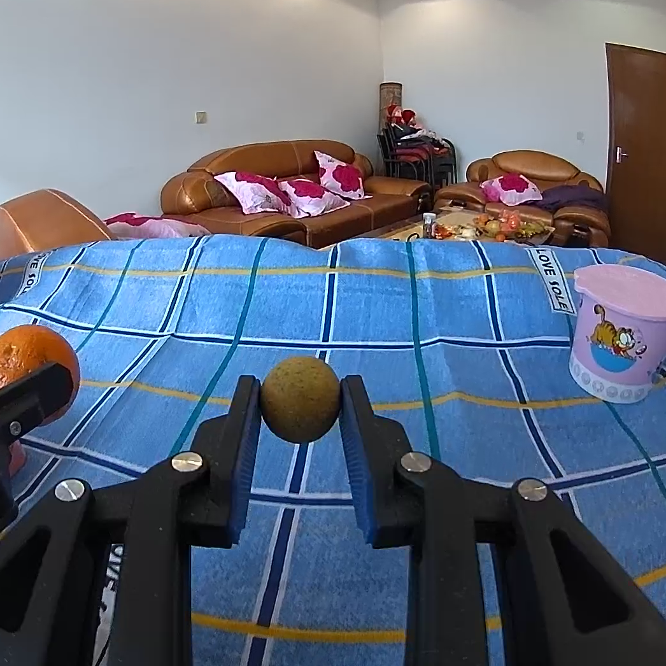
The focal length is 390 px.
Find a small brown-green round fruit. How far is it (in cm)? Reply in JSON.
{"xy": [300, 398], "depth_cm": 10.8}
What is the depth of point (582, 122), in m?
2.780
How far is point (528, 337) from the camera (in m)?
0.303
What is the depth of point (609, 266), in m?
0.252
